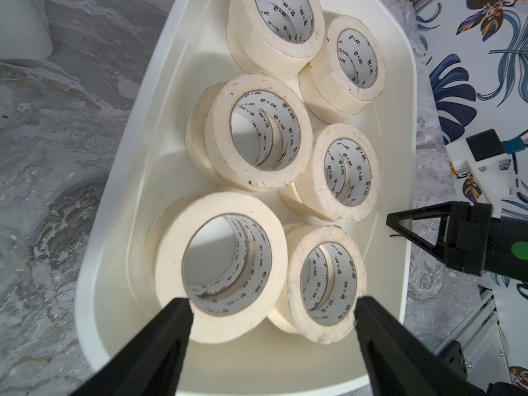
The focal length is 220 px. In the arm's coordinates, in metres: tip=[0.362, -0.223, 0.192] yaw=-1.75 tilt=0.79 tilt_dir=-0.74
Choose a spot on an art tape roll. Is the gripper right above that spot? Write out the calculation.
Art tape roll: pixel (255, 98)
Spot straight below the gripper: (197, 259)
Error right in the picture: about 0.028 m
Error up in the picture: about 0.146 m
Picture right, in the arm's axes = (cos(yaw), sin(yaw)) = (cos(-1.75), sin(-1.75)) = (-0.178, -0.984)
Picture up, in the arm's axes = (-sin(yaw), cos(yaw)) = (0.984, -0.178)
Move = error right * picture right + error up * picture up = 0.028 * (-0.178, -0.984) + 0.146 * (0.984, -0.178) = (0.139, -0.054) m
New position = tip + move = (0.362, -0.223) + (0.139, -0.054) = (0.501, -0.277) m
Length of the move = sqrt(0.139^2 + (-0.054)^2) = 0.149 m
Lined up (within 0.02 m)? 0.149 >= 0.02, so no
